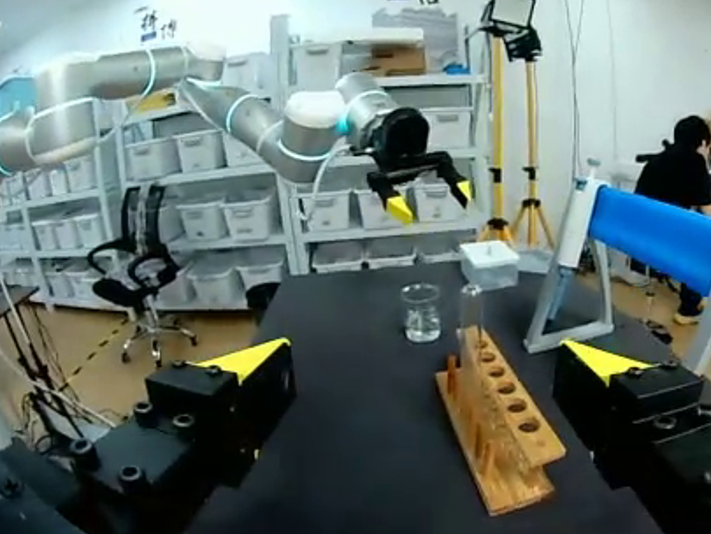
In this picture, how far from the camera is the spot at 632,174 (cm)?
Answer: approx. 188.6 centimeters
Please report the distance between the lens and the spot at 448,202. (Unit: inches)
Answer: approx. 79.6 inches
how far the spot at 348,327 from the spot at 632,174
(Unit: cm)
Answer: approx. 229.1 centimeters
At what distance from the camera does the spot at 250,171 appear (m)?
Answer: approx. 2.029 meters
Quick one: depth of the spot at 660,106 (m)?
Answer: approx. 2.119 meters
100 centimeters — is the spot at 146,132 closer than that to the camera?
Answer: no
